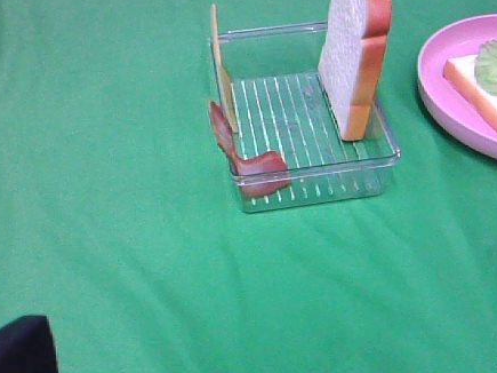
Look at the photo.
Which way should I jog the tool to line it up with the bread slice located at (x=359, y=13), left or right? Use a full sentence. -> With respect to the fingers, the bread slice located at (x=359, y=13) is located on the right.
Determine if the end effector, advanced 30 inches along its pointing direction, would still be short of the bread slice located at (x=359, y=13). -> No.
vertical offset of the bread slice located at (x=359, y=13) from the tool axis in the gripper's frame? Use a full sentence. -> Seen from the wrist camera, the bread slice located at (x=359, y=13) sits off the gripper axis vertically, at 2.1 inches up.
